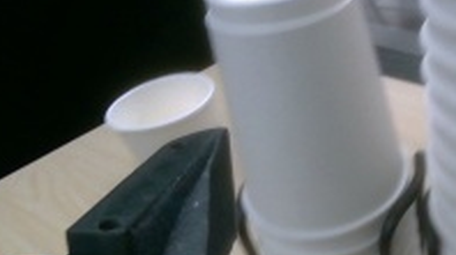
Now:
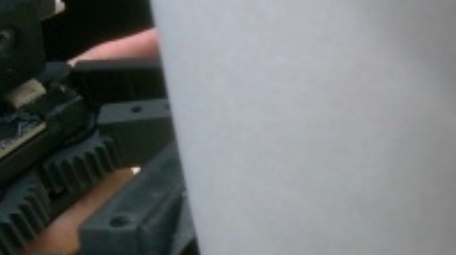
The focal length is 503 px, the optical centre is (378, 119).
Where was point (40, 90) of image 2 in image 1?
out of view
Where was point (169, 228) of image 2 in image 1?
on the gripper
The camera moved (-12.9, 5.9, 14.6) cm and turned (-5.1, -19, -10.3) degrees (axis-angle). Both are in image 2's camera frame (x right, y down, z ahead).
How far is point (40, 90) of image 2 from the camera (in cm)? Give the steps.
In image 1: out of view, so can't triangulate
Depth ≈ 14.2 cm
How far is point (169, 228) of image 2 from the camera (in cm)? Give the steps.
In image 1: it moves with the camera, so can't triangulate
Depth ≈ 6.9 cm
